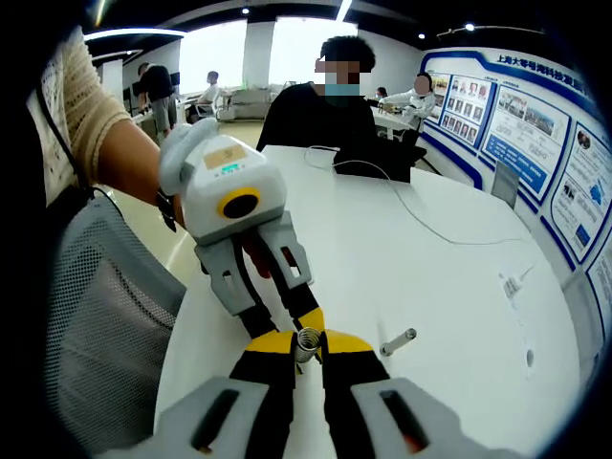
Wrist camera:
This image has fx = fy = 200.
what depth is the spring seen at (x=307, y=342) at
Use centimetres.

Approx. 11.6 centimetres

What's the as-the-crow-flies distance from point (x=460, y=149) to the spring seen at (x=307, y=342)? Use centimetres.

Approx. 331.2 centimetres

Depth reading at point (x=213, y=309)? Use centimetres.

Approx. 21.0 centimetres

